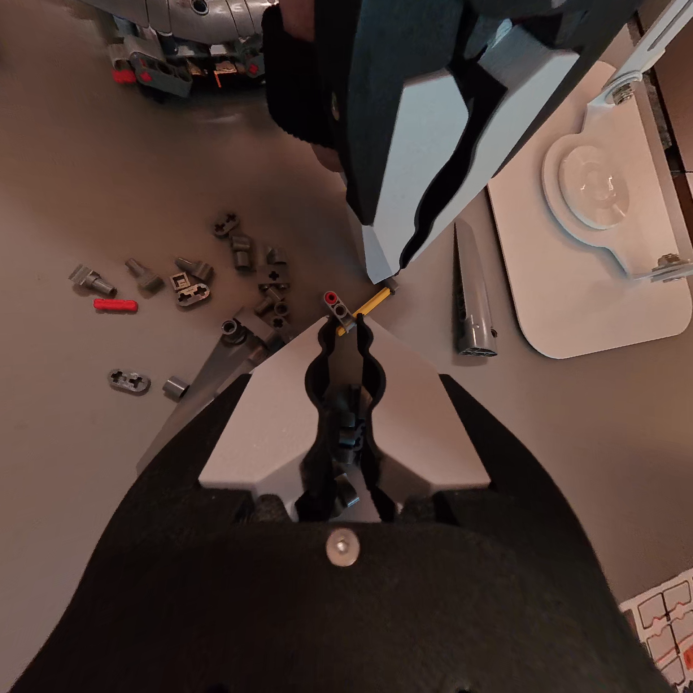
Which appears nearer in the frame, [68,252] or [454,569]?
[454,569]

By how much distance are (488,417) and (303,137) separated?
0.098 metres

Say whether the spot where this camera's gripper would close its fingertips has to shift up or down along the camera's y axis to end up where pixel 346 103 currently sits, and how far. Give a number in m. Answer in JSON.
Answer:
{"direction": "up", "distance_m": 0.035}

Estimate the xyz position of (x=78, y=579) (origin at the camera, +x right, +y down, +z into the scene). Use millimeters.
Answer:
(-106, 92, 115)

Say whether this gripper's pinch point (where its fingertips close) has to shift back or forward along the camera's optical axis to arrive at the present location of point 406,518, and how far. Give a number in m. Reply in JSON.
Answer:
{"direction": "back", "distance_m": 0.096}

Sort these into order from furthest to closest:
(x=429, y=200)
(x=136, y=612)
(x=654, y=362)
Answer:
(x=654, y=362) > (x=429, y=200) > (x=136, y=612)

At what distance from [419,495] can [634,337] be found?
239 mm

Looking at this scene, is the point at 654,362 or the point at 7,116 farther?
the point at 654,362

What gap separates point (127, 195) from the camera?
138 millimetres

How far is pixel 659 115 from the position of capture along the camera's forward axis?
25.8 centimetres

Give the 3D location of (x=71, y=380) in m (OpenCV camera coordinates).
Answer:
(-0.116, 0.014, 0.123)

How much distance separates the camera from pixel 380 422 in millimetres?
78

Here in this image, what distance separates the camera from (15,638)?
0.108 metres

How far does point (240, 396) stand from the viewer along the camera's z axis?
85 mm

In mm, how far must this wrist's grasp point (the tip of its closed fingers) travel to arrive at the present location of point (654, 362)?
236

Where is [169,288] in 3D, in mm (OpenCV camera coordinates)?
(-84, -27, 138)

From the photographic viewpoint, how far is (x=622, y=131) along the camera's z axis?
0.754ft

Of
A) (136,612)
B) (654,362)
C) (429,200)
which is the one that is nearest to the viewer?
(136,612)

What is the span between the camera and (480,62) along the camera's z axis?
84 mm

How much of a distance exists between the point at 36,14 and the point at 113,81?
42 millimetres

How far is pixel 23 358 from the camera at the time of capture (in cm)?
12.0

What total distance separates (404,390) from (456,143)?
2.91 inches

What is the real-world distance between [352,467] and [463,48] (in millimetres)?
153

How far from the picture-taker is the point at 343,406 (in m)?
0.151

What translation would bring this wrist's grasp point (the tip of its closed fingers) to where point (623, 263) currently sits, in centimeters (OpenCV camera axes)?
(19.5, -4.4, 5.3)

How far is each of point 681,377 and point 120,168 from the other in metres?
0.385

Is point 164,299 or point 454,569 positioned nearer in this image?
point 454,569
